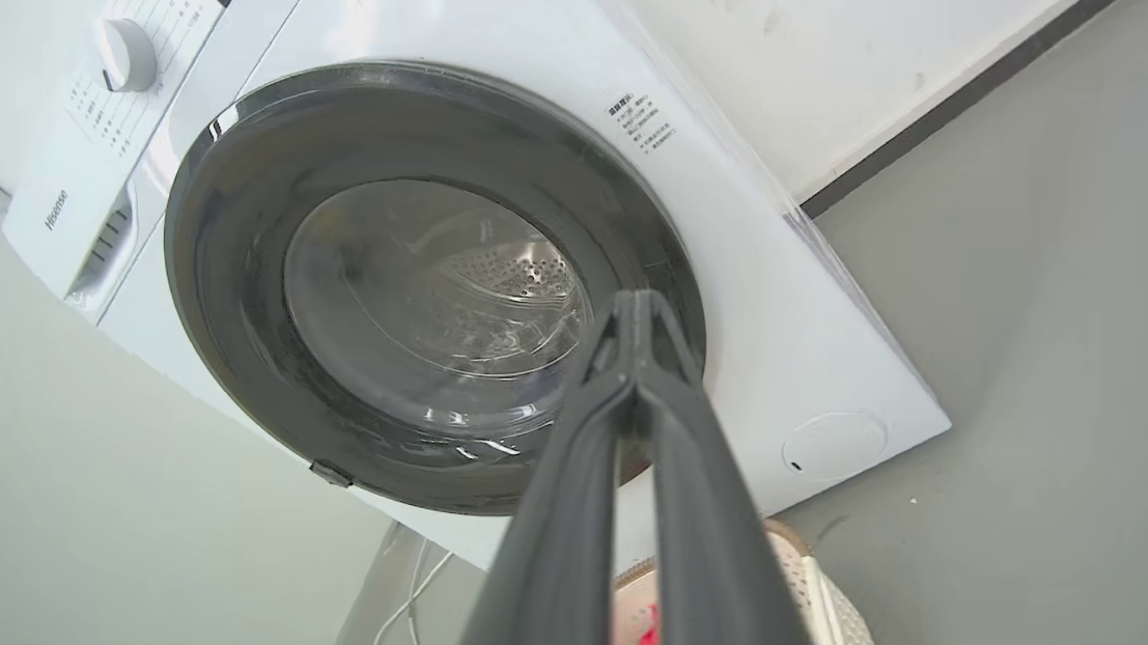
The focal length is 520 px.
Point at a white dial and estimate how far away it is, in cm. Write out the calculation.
Position in the image: (130, 56)
Edges: (122, 19), (133, 92)
Apparent span = sqrt((133 - 122)^2 + (92 - 19)^2) = 74 px
Real span: about 5.4 cm
Depth = focal length * real span / apparent span = 520 * 5.4 / 74 = 37.9 cm
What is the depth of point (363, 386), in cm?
57.2
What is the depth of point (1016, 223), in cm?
70.8
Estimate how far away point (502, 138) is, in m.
0.360
